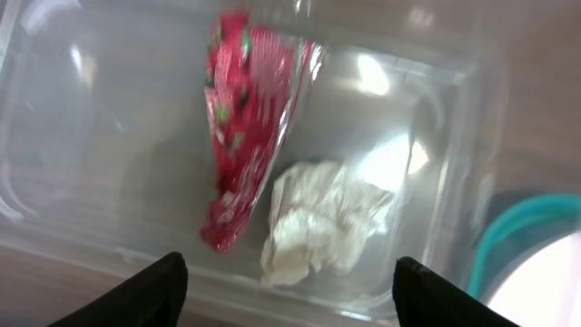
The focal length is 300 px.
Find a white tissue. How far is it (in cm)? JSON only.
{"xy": [329, 208], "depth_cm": 14.0}
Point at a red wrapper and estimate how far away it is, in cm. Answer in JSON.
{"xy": [257, 64], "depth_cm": 15.1}
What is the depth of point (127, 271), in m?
0.190
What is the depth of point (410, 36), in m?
0.184
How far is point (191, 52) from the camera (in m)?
0.189
